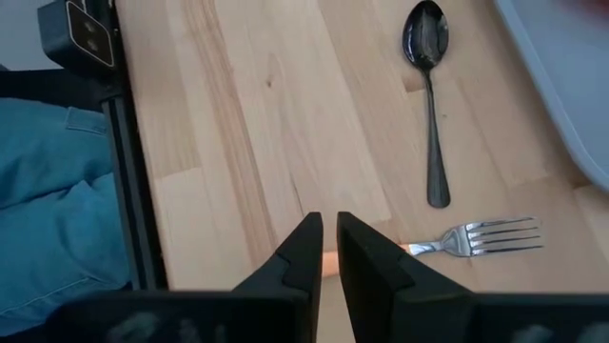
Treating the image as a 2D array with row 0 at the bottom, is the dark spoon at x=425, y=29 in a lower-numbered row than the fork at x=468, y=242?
no
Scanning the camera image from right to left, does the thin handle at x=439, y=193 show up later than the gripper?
no
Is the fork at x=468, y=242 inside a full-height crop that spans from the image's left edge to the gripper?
no
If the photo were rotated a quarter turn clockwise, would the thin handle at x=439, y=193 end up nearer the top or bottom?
bottom
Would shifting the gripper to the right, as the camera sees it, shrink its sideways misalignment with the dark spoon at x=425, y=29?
yes
